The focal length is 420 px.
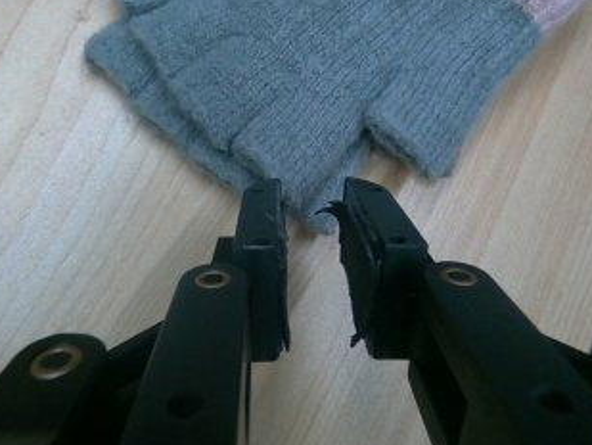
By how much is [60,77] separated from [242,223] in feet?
0.28

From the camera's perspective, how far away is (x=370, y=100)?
13.4 centimetres

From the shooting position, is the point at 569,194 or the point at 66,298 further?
the point at 569,194

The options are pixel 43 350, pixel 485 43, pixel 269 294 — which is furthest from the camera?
pixel 485 43

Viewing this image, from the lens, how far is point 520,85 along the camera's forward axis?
0.16m

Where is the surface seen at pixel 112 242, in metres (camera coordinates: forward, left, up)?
(0.118, 0.053, -0.006)

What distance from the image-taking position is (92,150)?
122 millimetres

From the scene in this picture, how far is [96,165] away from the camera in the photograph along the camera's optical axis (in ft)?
0.40

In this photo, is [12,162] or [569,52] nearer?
[12,162]

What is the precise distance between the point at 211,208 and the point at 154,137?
28 mm

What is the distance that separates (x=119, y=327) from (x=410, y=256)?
0.08 metres

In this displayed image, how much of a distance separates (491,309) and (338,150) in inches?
2.95

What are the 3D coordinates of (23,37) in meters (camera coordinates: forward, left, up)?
(0.125, 0.084, 0.057)

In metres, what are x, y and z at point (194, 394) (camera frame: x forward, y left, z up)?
(0.052, 0.013, -0.021)

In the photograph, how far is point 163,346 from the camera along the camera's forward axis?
59 mm

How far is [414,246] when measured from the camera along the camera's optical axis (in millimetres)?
78

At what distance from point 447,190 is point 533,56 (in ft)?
0.23

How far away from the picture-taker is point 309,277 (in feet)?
0.42

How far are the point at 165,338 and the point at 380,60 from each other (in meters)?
0.11

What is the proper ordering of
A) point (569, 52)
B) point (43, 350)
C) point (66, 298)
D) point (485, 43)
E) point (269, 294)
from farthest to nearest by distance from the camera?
point (569, 52) → point (485, 43) → point (66, 298) → point (269, 294) → point (43, 350)

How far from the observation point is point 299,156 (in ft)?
0.41

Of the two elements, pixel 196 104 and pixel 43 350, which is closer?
pixel 43 350

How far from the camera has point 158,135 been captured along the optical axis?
127 millimetres
